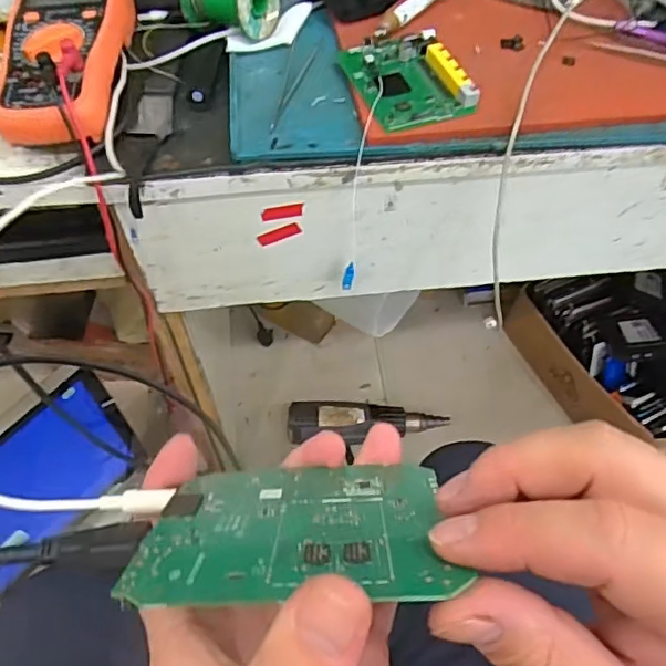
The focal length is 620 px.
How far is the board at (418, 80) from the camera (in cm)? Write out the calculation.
Edge pixels: (339, 54), (477, 104)
Real size ~ 12.0 cm
Apparent size = sqrt((477 - 339)**2 + (104 - 54)**2) = 147 px
Distance = focal length * real size / apparent size = 620 * 12.0 / 147 = 50.6 cm
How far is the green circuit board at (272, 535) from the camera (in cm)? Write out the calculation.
Edge pixels: (115, 584), (478, 577)
Real size ~ 12.1 cm
Apparent size = sqrt((478 - 115)**2 + (584 - 577)**2) = 363 px
Distance = focal length * real size / apparent size = 620 * 12.1 / 363 = 20.7 cm
